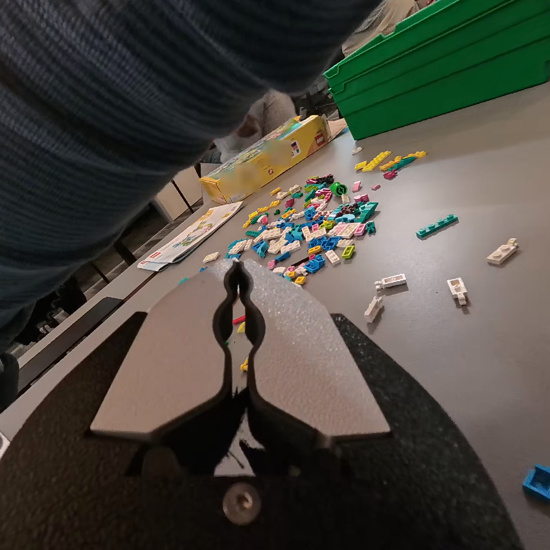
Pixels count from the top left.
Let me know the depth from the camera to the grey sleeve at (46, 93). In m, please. 0.09 m
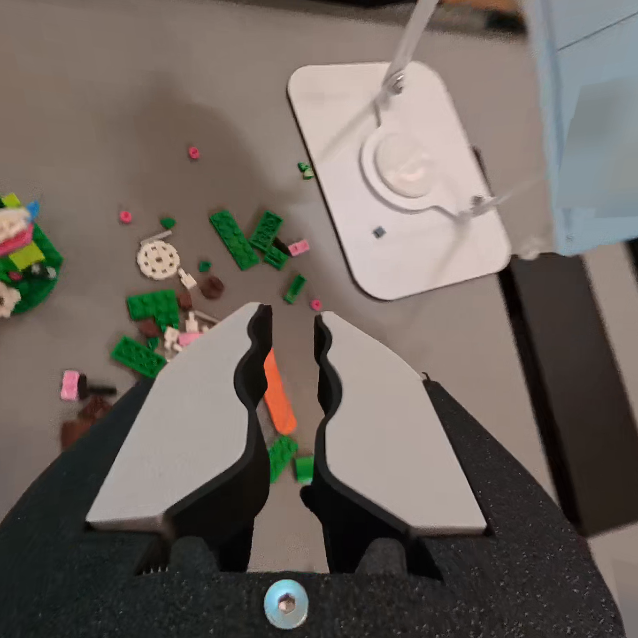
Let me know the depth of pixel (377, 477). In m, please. 0.07 m
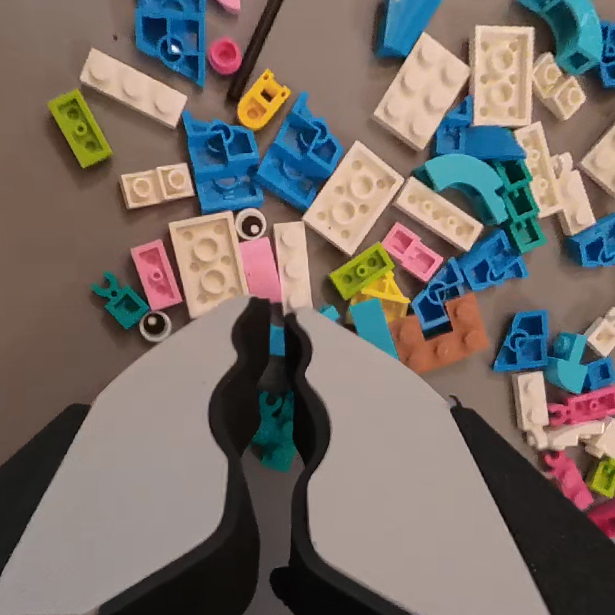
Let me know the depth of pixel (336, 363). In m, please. 0.10 m
